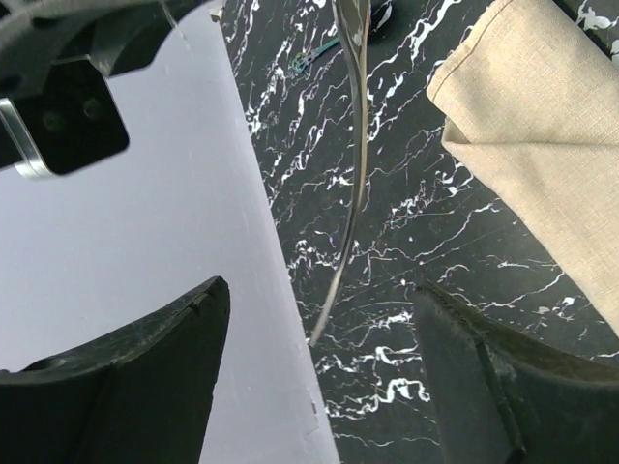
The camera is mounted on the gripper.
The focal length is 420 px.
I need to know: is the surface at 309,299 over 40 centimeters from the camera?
yep
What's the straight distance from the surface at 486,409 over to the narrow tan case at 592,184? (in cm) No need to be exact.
22 centimeters
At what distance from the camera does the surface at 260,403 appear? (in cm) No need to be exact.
60 centimeters
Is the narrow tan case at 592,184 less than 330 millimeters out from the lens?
yep
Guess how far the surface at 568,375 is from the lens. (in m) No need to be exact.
0.06 meters
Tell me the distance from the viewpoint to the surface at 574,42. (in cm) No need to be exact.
25 centimeters
